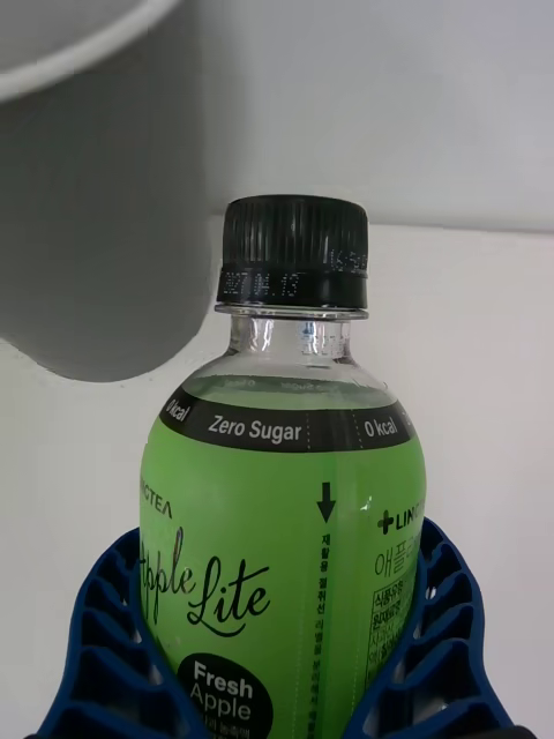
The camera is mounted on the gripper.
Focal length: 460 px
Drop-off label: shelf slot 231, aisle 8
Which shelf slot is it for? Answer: Shelf slot 231
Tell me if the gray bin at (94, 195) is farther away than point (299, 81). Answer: no
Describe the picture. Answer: A bottle with a bright green label and a black cap sits between two blue gripper fingers, with a gray container at the upper left and a pale background.
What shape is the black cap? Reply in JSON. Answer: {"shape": "cylinder"}
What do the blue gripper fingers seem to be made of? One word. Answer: Plastic
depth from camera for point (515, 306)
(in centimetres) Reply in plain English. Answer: Approximately 37.1 cm.
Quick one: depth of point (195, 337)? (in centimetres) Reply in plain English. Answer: It's about 35.2 cm away.
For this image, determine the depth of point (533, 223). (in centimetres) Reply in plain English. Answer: 39.9 cm.
